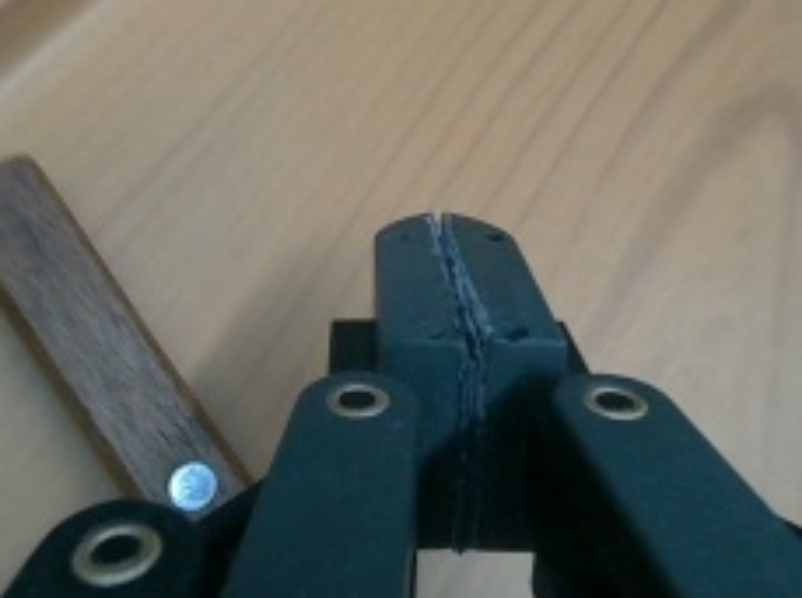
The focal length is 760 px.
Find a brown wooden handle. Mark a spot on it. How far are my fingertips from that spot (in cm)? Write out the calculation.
Where the fingertips would meet: at (436, 281), depth ≈ 11.4 cm
Brown wooden handle: at (75, 316), depth ≈ 11.3 cm
Forward = object depth − fingertip depth = 11.3 − 11.4 = -0.1 cm
Right of the fingertips ≈ -5.4 cm
Down from the fingertips ≈ 0.5 cm
Total distance = √(forward² + right² + down²) = √((-0.1)² + (-5.4)² + 0.5²) = 5.4 cm
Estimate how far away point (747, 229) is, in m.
0.16
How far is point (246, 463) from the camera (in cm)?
11.4
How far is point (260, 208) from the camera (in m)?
0.14
